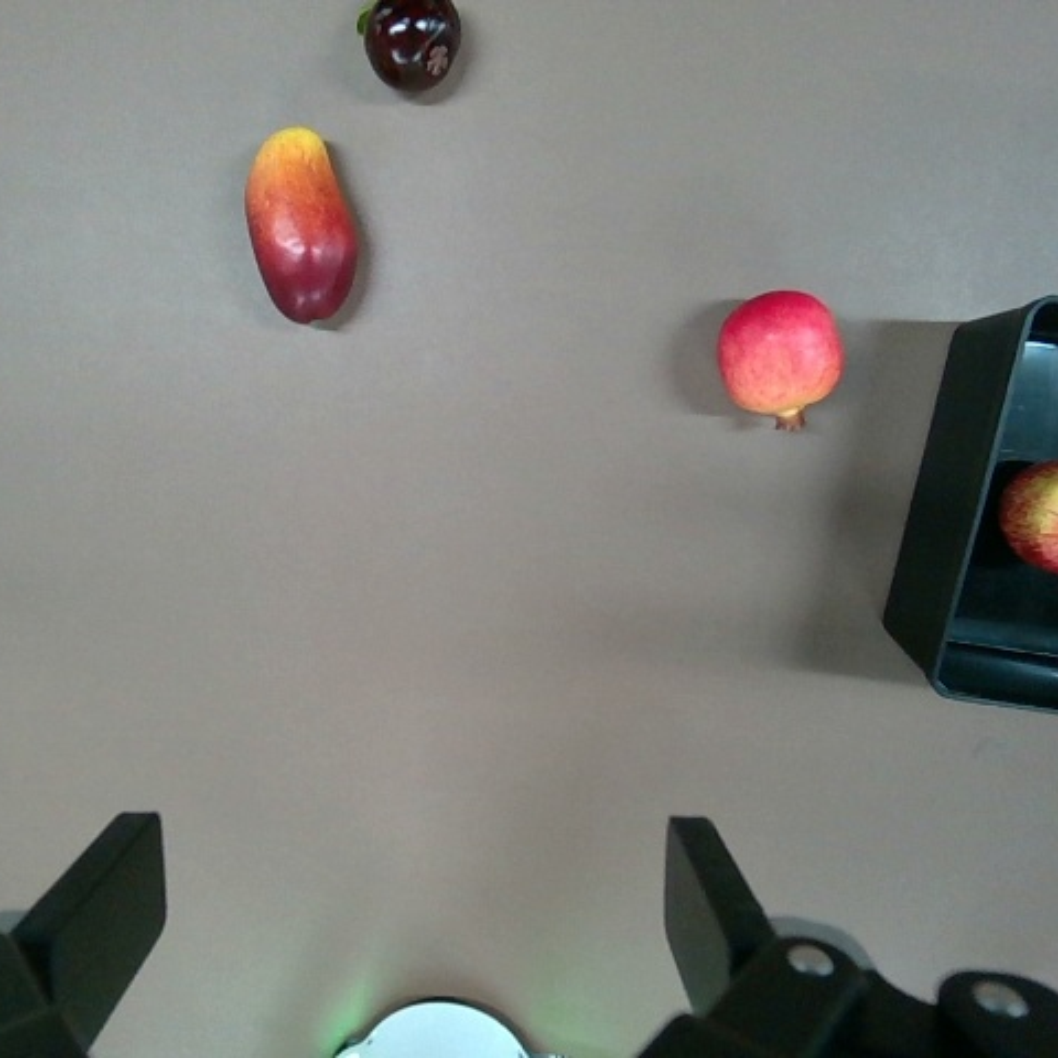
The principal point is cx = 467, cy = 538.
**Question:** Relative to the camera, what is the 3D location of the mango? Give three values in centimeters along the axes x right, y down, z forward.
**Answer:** (-10.7, -20.7, 53.4)

